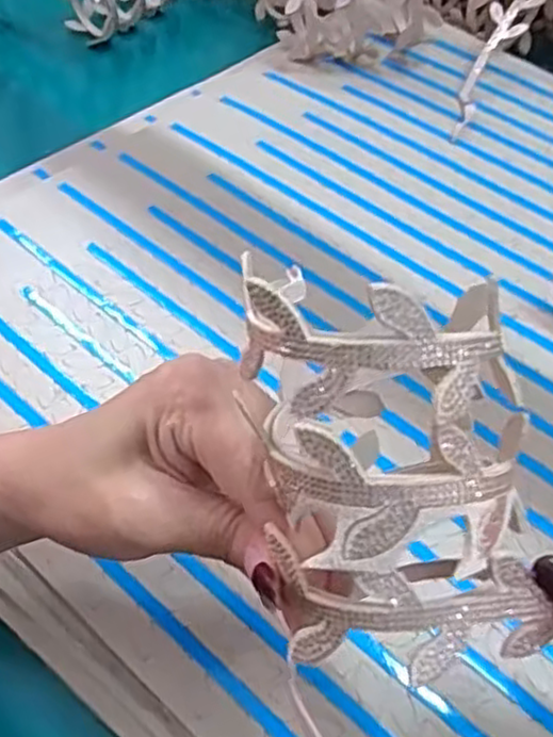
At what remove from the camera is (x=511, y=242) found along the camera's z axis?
445mm

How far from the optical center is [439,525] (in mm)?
179

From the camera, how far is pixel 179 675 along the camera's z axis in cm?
29.1

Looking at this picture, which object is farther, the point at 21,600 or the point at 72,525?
the point at 21,600

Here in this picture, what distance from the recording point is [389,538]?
7.04 inches

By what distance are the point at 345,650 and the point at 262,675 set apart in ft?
0.109

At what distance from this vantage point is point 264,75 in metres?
0.555

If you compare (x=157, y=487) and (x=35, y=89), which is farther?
(x=35, y=89)

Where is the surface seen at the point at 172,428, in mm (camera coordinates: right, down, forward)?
(-31, 18, 225)

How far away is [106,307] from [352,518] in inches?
10.08

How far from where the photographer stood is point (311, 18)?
1.749ft

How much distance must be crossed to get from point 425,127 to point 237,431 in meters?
0.357

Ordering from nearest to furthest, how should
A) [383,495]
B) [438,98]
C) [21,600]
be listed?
[383,495] → [21,600] → [438,98]

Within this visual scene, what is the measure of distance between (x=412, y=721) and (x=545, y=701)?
5.1cm

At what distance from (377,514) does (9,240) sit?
1.069 feet

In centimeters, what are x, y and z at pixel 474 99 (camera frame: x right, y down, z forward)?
(13.7, -18.6, 52.3)

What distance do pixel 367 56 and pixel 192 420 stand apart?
426mm

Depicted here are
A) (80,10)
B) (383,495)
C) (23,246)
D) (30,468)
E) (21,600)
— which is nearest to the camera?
(383,495)

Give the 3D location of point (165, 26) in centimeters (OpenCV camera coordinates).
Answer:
(-9.8, -30.2, 66.3)

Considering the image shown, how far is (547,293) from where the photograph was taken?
41.5cm

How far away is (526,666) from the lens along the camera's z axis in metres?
0.295

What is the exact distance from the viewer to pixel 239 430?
0.720ft

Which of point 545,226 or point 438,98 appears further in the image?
point 438,98
